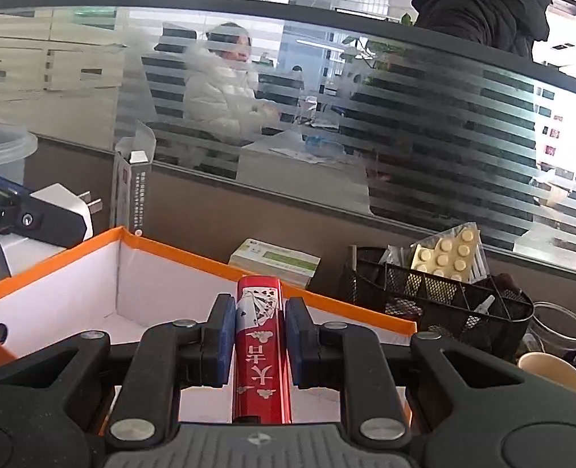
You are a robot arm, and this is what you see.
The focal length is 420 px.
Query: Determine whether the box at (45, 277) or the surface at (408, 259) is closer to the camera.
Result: the box at (45, 277)
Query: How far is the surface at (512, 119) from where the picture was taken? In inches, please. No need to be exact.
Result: 16 in
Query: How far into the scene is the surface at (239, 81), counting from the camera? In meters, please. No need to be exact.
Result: 0.47 m
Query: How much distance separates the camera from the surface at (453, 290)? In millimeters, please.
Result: 440 mm
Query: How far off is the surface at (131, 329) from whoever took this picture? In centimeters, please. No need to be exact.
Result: 41 cm
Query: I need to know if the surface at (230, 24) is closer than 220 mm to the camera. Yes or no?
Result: no
